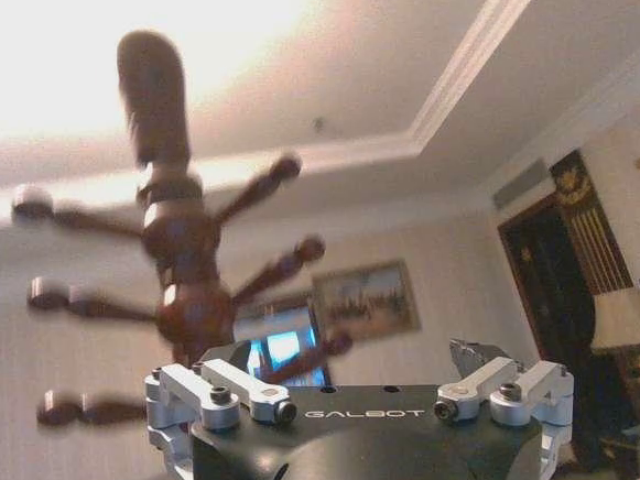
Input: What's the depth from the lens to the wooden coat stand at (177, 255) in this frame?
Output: 46 centimeters
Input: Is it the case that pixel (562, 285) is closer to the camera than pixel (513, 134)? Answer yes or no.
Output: no
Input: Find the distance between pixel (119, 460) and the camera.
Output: 310 centimeters
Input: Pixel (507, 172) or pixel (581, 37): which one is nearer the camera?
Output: pixel (581, 37)
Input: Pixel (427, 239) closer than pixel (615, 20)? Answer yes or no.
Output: no
